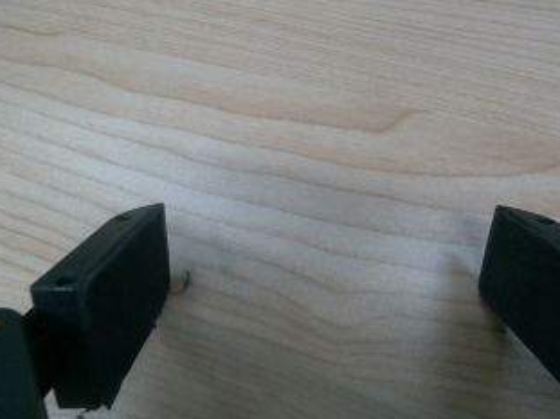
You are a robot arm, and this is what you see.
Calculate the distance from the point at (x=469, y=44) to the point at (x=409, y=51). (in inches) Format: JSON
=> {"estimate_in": 0.9}
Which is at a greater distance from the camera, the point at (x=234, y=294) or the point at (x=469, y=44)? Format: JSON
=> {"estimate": "point at (x=469, y=44)"}
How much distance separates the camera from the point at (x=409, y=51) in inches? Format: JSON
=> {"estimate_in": 5.6}
